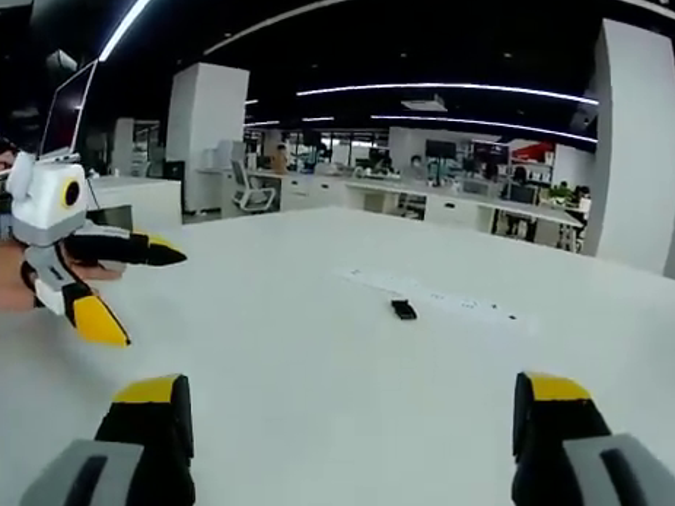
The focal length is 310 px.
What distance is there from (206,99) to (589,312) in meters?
5.179

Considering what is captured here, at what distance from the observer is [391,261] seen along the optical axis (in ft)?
1.717

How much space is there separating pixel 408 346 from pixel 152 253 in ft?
0.916

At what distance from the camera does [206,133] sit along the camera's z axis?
14.107ft

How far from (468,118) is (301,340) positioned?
5487 mm

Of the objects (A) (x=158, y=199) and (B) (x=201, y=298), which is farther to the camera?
(A) (x=158, y=199)

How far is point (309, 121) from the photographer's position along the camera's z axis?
16.920ft

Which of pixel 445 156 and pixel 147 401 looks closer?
pixel 147 401

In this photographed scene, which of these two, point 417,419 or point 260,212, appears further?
point 260,212

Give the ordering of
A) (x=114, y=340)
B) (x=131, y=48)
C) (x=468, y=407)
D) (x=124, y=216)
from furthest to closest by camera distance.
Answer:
(x=131, y=48)
(x=124, y=216)
(x=468, y=407)
(x=114, y=340)

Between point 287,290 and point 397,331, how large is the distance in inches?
6.00

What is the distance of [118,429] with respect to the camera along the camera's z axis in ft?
0.206

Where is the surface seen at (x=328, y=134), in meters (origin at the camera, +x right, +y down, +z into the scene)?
(-0.167, -2.064, 5.092)

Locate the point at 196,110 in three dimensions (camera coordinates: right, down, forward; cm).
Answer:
(-223.7, -220.8, 405.6)

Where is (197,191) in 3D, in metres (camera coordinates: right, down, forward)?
(-2.198, -0.944, 4.386)

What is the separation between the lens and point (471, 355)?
25.7 cm

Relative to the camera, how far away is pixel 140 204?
171.7 centimetres

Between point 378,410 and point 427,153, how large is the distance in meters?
4.897

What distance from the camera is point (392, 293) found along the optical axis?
39.3 centimetres

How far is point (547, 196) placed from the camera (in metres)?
3.846

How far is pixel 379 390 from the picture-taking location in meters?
0.216

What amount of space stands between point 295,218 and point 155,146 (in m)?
5.538

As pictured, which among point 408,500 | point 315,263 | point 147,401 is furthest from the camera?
point 315,263
